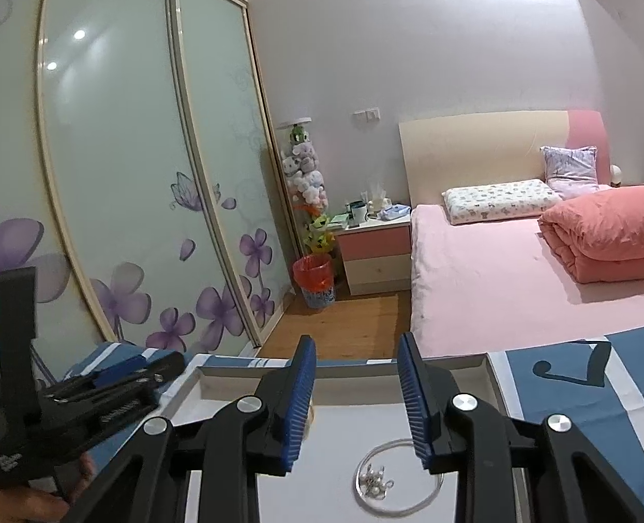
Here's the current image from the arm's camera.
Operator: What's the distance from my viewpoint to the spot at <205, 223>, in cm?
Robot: 148.8
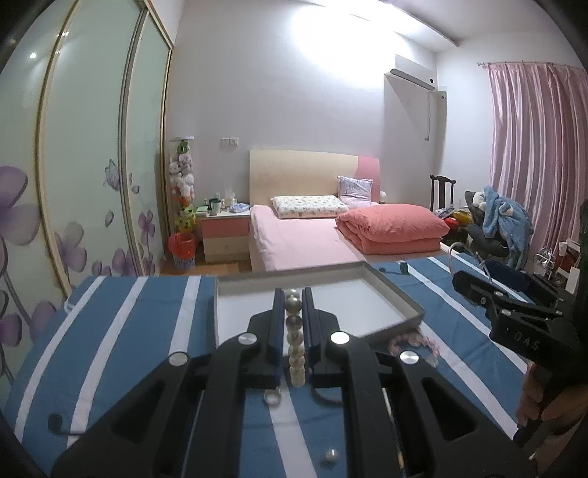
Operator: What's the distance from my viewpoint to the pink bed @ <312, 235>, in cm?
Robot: 157.2
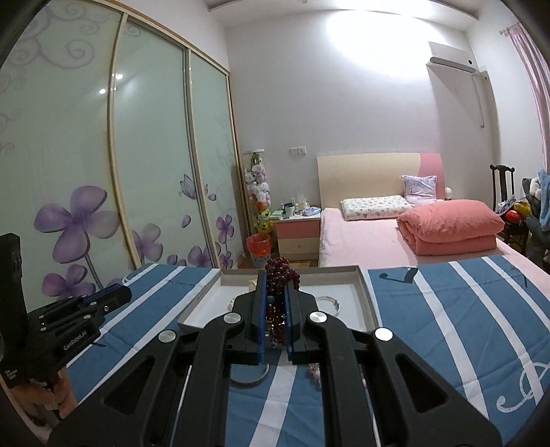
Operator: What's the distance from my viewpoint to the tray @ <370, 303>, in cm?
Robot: 31.3
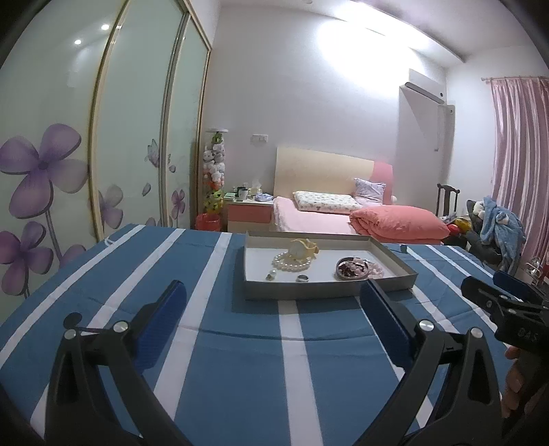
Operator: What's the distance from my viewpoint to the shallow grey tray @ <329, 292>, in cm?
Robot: 30.9
